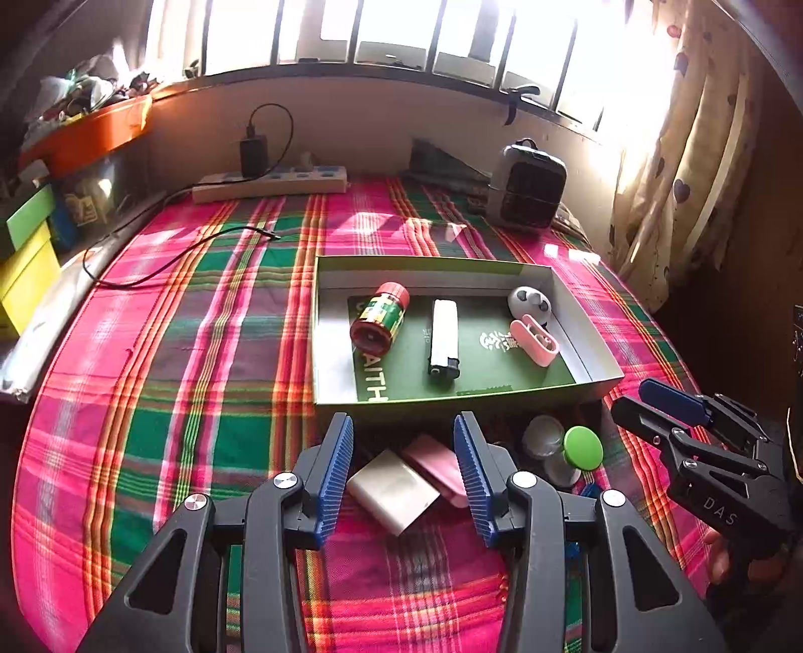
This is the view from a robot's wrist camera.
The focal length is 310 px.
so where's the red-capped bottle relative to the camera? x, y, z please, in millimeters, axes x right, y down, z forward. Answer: (-14, -17, 211)
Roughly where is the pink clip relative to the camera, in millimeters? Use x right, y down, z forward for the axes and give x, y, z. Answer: (114, 3, 246)
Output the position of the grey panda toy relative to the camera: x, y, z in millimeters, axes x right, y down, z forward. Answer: (123, -38, 275)
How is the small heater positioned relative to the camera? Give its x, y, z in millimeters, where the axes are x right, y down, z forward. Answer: (185, -227, 386)
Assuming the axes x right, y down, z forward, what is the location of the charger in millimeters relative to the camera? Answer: (-230, -287, 380)
